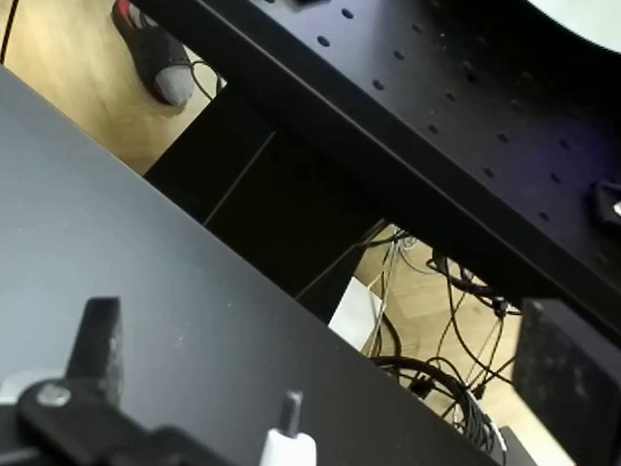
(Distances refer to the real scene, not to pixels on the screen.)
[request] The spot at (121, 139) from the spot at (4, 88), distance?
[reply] approx. 1.065 m
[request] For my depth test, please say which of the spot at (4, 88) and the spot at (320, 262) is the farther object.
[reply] the spot at (320, 262)
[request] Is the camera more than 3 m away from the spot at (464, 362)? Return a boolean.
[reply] false
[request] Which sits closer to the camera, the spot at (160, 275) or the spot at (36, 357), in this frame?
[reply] the spot at (36, 357)
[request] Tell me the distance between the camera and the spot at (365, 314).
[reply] approx. 1.390 m
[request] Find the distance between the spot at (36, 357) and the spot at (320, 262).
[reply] approx. 0.244 m
